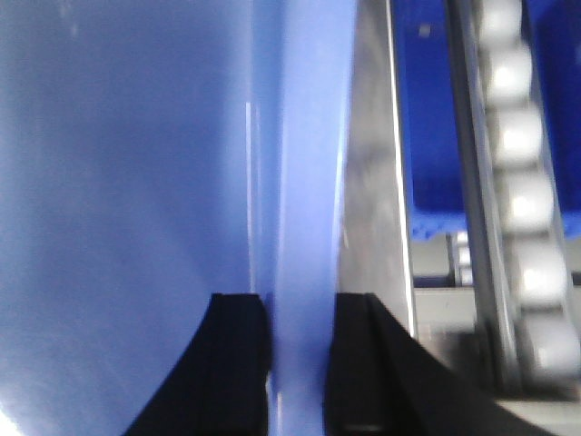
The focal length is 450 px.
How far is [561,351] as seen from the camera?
0.712 feet

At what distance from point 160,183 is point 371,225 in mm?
111

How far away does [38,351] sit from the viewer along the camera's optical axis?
0.693 feet

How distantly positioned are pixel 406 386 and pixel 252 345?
3.2cm

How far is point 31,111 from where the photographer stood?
23.0 centimetres

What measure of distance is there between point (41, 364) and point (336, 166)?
0.191 meters

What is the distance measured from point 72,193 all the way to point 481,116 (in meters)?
0.223

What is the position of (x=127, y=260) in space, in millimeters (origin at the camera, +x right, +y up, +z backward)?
(-79, -28, -221)

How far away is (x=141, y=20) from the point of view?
0.243 m

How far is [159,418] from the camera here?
0.070 metres

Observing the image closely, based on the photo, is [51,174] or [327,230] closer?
[327,230]

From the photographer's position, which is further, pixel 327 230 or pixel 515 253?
pixel 515 253

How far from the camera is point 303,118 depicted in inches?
3.61

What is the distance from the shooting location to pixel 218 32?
0.244 meters

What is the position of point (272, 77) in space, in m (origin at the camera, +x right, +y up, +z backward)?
(-0.008, 0.061, -0.217)

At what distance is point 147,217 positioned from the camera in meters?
0.226

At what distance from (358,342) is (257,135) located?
0.156 m

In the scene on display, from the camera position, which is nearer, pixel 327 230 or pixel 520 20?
pixel 327 230

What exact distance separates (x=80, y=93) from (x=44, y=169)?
43 millimetres

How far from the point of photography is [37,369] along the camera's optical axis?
8.26 inches

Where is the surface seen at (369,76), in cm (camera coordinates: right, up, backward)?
(4.4, 7.0, -25.1)
